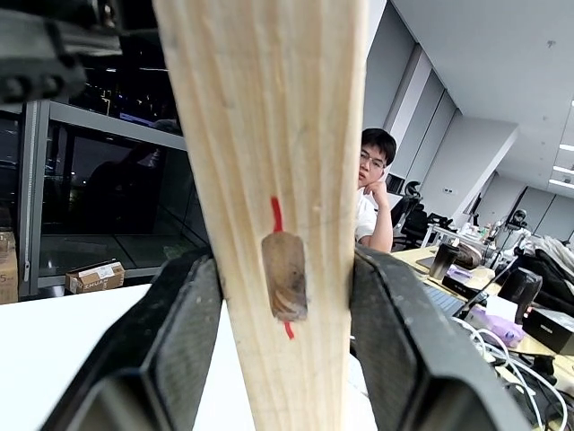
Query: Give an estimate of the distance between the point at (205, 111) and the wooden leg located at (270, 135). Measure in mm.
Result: 16 mm
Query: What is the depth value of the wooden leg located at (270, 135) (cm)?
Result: 6.5 cm
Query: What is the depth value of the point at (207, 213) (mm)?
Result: 73 mm
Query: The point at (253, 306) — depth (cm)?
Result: 8.7 cm
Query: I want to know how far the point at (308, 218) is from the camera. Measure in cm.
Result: 7.3 cm
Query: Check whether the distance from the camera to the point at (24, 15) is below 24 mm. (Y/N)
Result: N
